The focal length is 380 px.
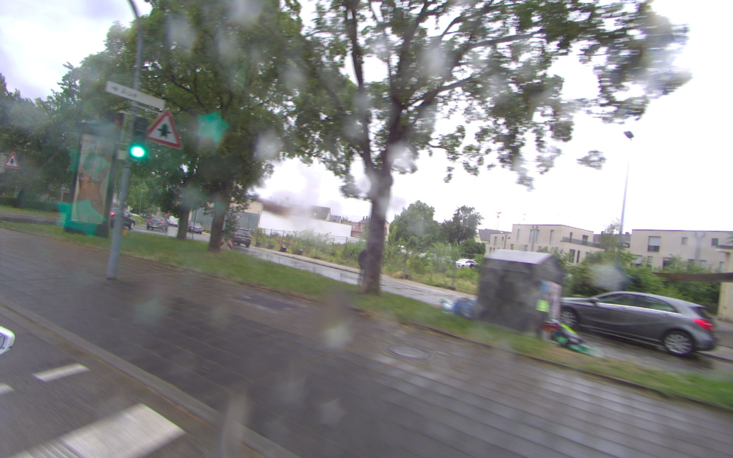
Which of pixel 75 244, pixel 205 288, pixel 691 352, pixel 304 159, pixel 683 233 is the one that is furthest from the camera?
pixel 683 233

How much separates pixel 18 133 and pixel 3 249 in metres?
46.2

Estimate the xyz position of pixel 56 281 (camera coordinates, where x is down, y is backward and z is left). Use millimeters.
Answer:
(736, -6847, 5667)

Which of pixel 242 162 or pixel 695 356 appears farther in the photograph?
pixel 242 162

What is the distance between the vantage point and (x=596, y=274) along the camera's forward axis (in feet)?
48.7

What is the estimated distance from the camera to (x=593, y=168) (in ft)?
21.9

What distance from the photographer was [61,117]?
39.8m

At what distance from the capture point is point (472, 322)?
7.73m

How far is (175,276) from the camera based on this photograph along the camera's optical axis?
8.79m

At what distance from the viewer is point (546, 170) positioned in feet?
24.8

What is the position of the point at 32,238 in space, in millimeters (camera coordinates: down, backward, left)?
(-20, -12638, 11258)

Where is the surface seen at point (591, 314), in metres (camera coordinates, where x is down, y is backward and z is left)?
(2.17, -11.23, -6.65)

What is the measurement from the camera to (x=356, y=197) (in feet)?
30.5

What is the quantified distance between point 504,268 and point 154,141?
304 inches

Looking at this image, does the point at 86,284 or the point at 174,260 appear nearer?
the point at 86,284

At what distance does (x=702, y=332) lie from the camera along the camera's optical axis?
945cm

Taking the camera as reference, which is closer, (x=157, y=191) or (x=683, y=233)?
(x=157, y=191)

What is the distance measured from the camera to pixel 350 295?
872 centimetres

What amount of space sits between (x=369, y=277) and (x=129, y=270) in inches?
215

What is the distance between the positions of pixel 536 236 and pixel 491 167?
68.6 meters

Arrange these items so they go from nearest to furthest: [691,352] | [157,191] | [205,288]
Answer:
[205,288]
[691,352]
[157,191]

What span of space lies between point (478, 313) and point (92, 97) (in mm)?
14390

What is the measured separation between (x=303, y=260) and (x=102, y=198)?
1398 cm
